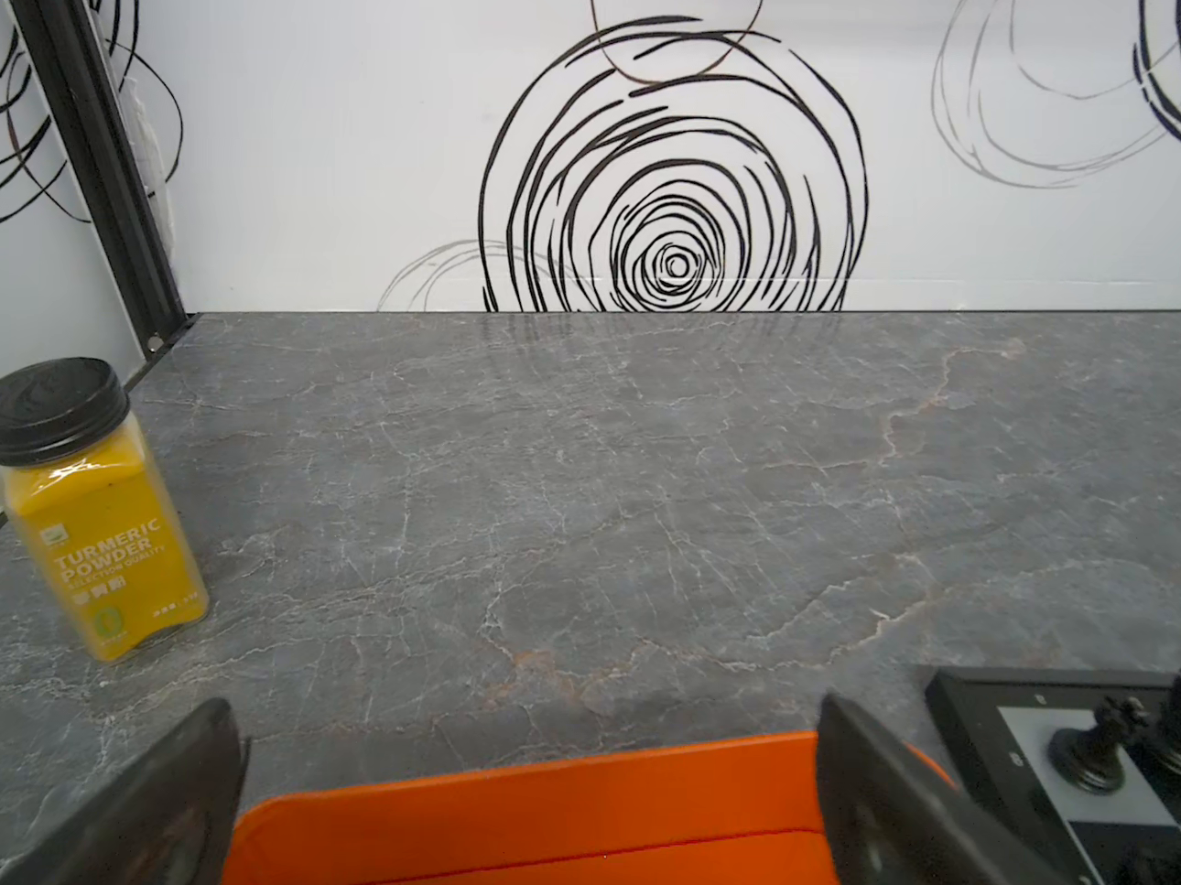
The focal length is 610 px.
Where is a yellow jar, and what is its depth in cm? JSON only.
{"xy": [57, 427], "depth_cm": 19.8}
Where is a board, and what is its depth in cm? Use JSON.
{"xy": [997, 710], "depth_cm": 20.8}
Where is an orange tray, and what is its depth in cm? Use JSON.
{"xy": [686, 828], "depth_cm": 18.2}
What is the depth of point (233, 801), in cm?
9.2
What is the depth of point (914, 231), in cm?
50.1
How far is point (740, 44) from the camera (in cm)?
44.2
